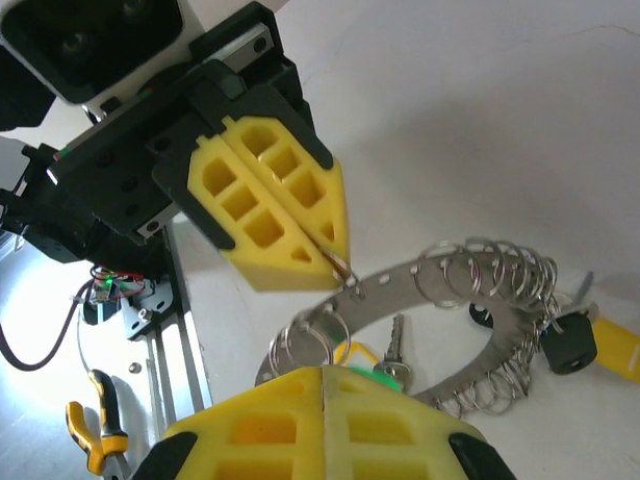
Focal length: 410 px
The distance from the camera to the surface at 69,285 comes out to 52.0 cm.
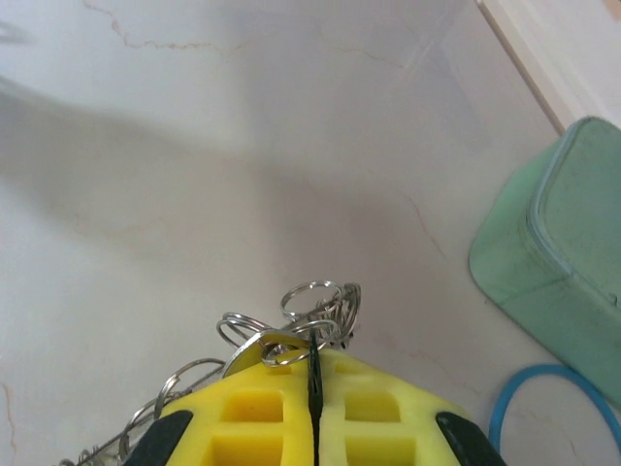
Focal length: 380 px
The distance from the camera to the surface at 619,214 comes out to 34.4 cm.
